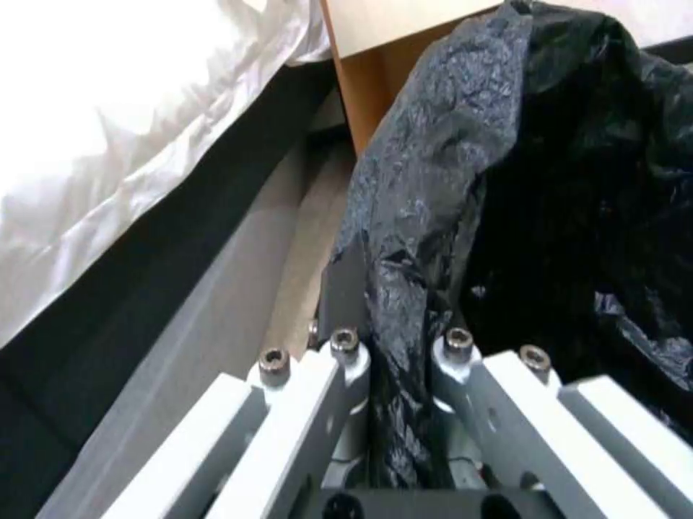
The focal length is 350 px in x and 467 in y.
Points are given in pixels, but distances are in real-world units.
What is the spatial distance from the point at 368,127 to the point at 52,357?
2.428ft

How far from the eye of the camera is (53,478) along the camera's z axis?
0.362m

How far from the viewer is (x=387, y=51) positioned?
1.028 meters

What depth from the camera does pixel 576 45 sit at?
0.137 m

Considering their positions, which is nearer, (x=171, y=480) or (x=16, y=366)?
(x=171, y=480)

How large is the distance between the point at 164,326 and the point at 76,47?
0.891 feet

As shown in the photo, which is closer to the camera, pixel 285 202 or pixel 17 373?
pixel 17 373

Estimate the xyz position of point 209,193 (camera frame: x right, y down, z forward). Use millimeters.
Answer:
(-216, -79, 559)

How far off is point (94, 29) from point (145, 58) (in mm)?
54

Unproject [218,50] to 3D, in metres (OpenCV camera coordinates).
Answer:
(-0.182, -0.227, 0.503)

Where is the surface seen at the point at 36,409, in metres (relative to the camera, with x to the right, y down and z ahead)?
(-0.307, 0.111, 0.346)

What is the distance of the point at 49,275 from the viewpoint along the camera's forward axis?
1.066 feet

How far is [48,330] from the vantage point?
352 mm

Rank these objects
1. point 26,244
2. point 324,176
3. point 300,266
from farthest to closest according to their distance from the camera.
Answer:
point 324,176 > point 300,266 > point 26,244

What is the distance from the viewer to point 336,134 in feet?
4.092

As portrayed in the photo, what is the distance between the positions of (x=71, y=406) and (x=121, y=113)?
24.4 centimetres

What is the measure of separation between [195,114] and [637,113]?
48.1cm

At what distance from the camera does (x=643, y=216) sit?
16.6 centimetres

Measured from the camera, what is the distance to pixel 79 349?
381 millimetres

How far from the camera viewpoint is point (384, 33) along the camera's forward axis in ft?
2.364

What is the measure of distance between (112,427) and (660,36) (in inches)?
49.26

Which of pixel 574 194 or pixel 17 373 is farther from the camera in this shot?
pixel 17 373

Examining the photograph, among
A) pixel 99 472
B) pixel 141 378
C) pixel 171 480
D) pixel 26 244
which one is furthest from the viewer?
pixel 141 378
